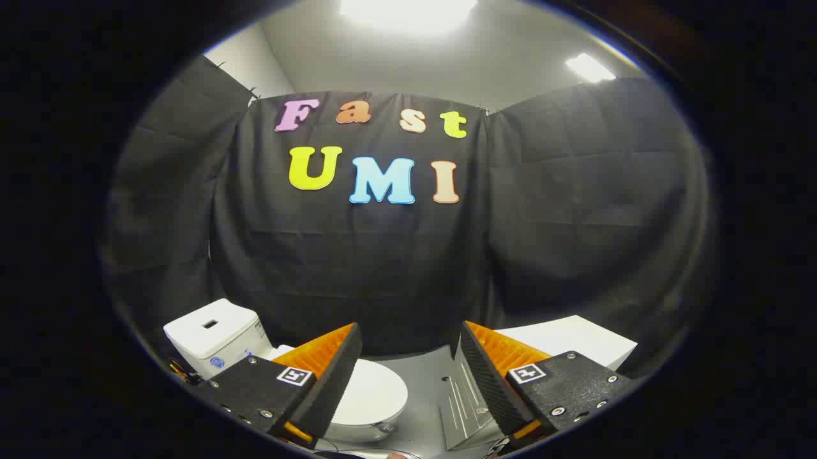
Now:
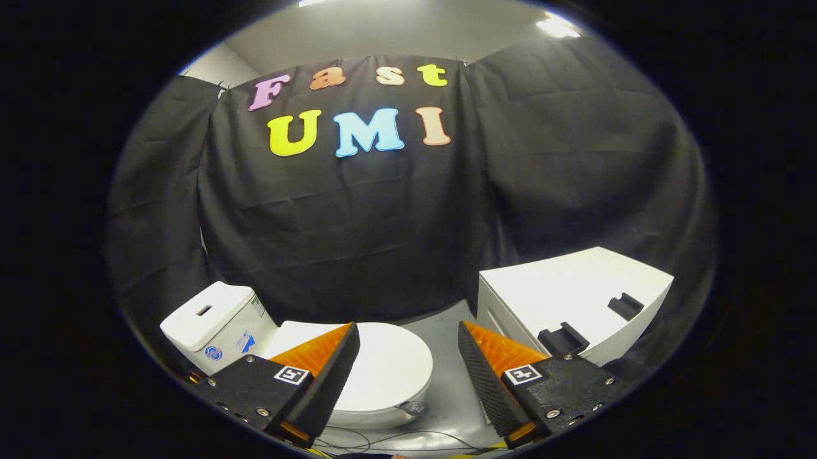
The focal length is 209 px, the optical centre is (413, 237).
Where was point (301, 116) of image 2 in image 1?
[323, 150]
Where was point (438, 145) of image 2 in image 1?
[446, 203]
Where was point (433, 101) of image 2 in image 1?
[449, 154]
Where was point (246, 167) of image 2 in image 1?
[263, 191]
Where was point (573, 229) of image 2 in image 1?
[557, 297]
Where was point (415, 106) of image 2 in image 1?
[431, 158]
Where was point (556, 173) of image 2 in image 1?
[551, 243]
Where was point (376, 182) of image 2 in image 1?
[383, 231]
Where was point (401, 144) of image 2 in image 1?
[411, 199]
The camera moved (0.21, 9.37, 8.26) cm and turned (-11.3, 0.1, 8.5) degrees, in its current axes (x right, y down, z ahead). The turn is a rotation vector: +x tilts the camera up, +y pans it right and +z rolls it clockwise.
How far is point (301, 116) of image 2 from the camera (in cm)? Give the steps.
Same point in image 1: (323, 150)
Lens distortion: too large to triangulate
Estimated depth ≈ 89.1 cm
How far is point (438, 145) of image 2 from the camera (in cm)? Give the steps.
Same point in image 1: (446, 203)
Lens distortion: too large to triangulate
Estimated depth ≈ 108.6 cm
